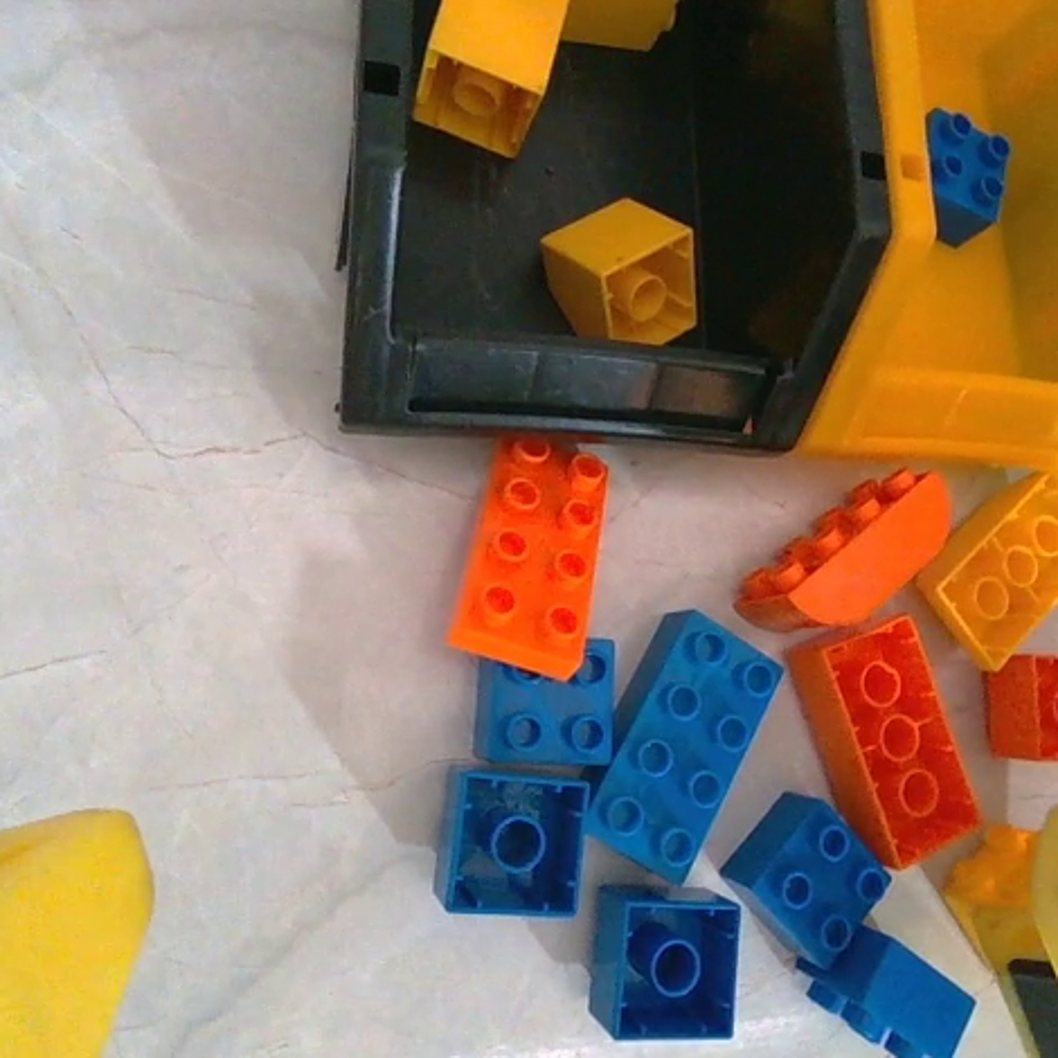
The breadth of the blue bricks is about 3.5 centimetres.
The span of one of the blue bricks along its longest direction is 6.4 centimetres.
The blue bricks are at a depth of 23.0 centimetres.
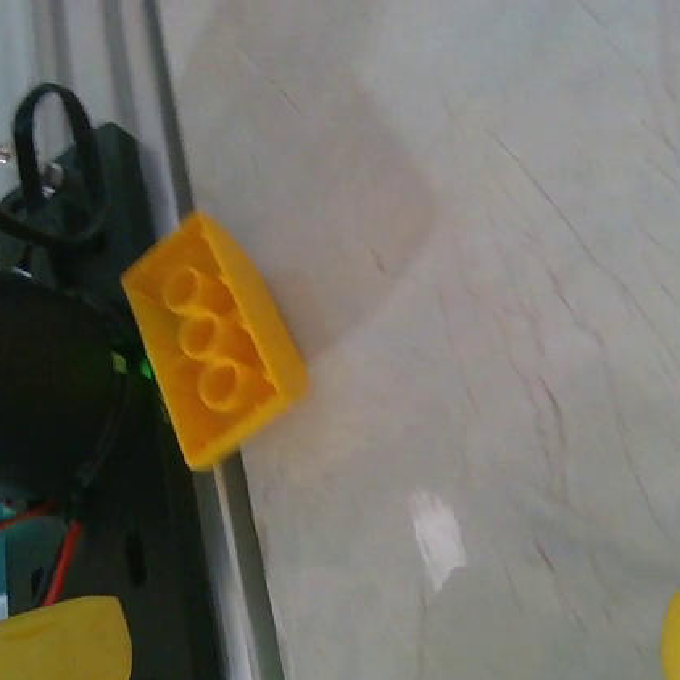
The breadth of the loose yellow brick is about 3.6 centimetres.
The loose yellow brick is at a depth of 16.1 centimetres.
